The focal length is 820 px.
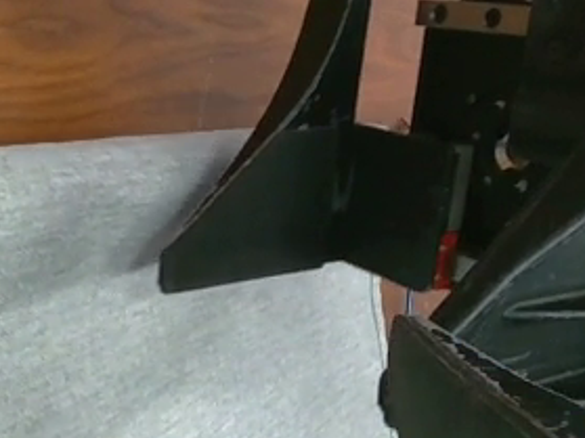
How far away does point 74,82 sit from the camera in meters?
0.255

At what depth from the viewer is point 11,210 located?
0.734ft

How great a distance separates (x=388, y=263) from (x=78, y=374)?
0.358 feet

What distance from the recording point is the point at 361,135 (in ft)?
0.940

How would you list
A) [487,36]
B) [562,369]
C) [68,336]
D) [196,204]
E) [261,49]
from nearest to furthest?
[562,369], [68,336], [487,36], [196,204], [261,49]

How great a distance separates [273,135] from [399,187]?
47 millimetres

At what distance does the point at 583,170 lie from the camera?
7.73 inches

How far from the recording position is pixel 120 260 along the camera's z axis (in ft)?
0.871

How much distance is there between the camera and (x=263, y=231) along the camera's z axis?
0.265 m

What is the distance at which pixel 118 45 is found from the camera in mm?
277

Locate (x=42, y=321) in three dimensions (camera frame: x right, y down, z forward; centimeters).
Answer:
(-7.2, 3.0, 23.1)

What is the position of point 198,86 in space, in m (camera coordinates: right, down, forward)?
(-0.038, -0.052, 0.320)

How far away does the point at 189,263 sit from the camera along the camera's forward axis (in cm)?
25.0

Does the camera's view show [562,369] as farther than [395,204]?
No

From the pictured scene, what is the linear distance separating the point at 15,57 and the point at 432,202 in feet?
0.449

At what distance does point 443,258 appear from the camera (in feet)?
0.886

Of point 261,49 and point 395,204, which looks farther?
point 261,49

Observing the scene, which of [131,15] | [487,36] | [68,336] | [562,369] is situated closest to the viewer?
[562,369]

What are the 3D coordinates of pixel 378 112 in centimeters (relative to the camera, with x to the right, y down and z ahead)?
(5.0, -6.5, 50.0)

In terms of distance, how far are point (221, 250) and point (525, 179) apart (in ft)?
0.312

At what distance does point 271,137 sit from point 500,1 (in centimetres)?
8.2

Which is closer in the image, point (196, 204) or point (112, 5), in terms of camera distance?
point (112, 5)

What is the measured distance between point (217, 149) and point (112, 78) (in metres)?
0.065
